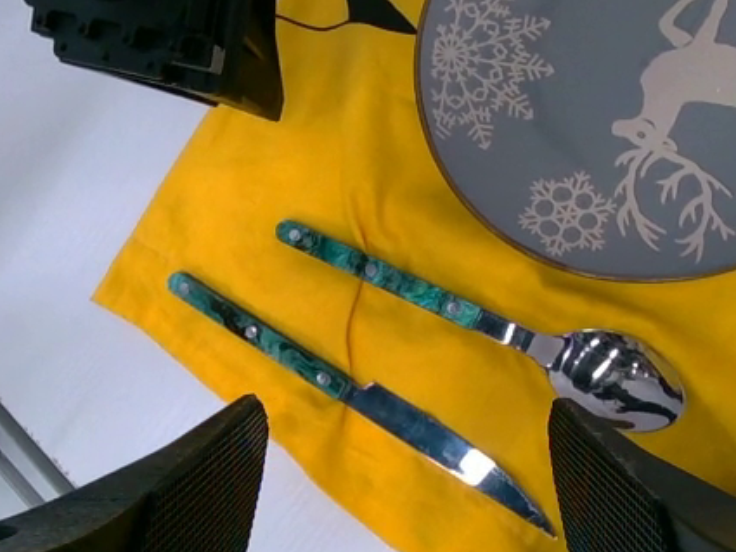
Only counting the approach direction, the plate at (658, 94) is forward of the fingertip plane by eight inches.
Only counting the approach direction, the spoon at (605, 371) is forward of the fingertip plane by four inches.
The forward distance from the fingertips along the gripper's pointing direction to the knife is four inches.
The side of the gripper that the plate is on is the right.
